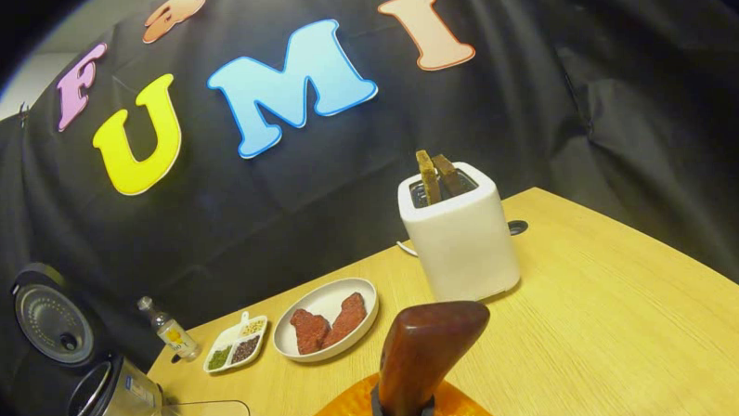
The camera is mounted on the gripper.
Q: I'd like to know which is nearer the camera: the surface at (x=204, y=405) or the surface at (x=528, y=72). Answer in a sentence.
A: Of the surface at (x=204, y=405) and the surface at (x=528, y=72), nearest the camera position is the surface at (x=204, y=405).
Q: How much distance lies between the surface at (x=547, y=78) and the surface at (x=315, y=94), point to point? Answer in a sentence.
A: Measured point to point, the surface at (x=547, y=78) and the surface at (x=315, y=94) are 574 mm apart.
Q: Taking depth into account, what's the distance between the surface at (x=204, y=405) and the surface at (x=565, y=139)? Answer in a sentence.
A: The real-world distance between the surface at (x=204, y=405) and the surface at (x=565, y=139) is approximately 1032 mm.
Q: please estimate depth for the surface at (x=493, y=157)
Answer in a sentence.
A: Judging by eye, the surface at (x=493, y=157) is 705 mm from the camera.
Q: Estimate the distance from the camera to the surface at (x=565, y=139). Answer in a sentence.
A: Looking through the camera, the surface at (x=565, y=139) is about 623 mm away.
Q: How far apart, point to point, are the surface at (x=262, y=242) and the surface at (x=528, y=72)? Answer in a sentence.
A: Between the surface at (x=262, y=242) and the surface at (x=528, y=72), the distance is 842 mm.
